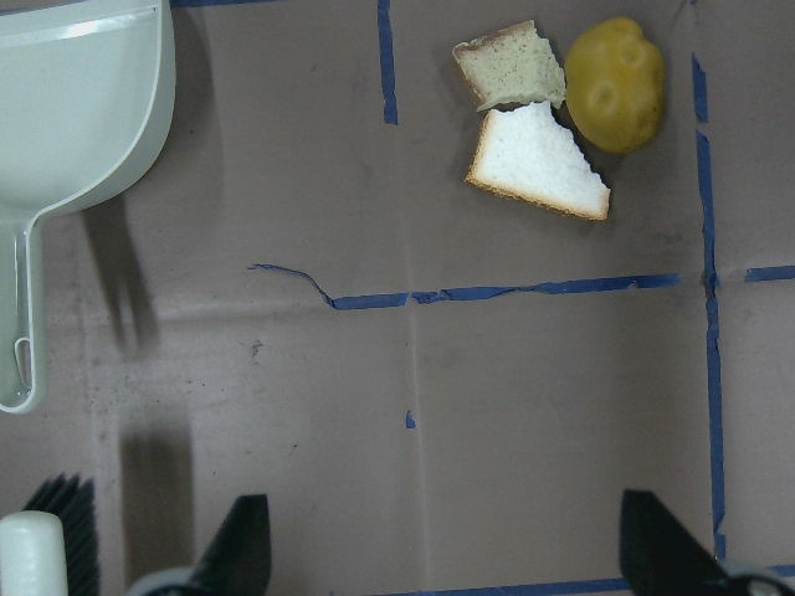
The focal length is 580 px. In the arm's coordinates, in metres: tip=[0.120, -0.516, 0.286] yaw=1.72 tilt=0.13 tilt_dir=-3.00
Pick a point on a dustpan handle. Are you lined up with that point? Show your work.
Dustpan handle: at (20, 239)
Where the gripper would land: (417, 379)
Offset right in the image ≈ -0.261 m
Offset up in the image ≈ 0.107 m
Image right, in the arm's axes = (cos(yaw), sin(yaw)) = (cos(1.72), sin(1.72)) = (-0.149, 0.989)
Image up, in the arm's axes = (-sin(yaw), cos(yaw)) = (-0.989, -0.149)
Move = offset right * image right + offset up * image up = -0.261 * (-0.149, 0.989) + 0.107 * (-0.989, -0.149) = (-0.067, -0.274) m
Goal = tip + move = (0.120, -0.516) + (-0.067, -0.274) = (0.053, -0.790) m
Length of the move = sqrt((-0.067)^2 + (-0.274)^2) = 0.282 m
Lined up (within 0.02 m)? 0.282 >= 0.02, so no
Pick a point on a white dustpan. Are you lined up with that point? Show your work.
White dustpan: at (87, 67)
Where the gripper would land: (417, 379)
Offset right in the image ≈ -0.244 m
Offset up in the image ≈ 0.243 m
Image right, in the arm's axes = (cos(yaw), sin(yaw)) = (cos(1.72), sin(1.72)) = (-0.149, 0.989)
Image up, in the arm's axes = (-sin(yaw), cos(yaw)) = (-0.989, -0.149)
Move = offset right * image right + offset up * image up = -0.244 * (-0.149, 0.989) + 0.243 * (-0.989, -0.149) = (-0.204, -0.278) m
Goal = tip + move = (0.120, -0.516) + (-0.204, -0.278) = (-0.084, -0.794) m
Length of the move = sqrt((-0.204)^2 + (-0.278)^2) = 0.345 m
Lined up (within 0.02 m)? 0.345 >= 0.02, so no
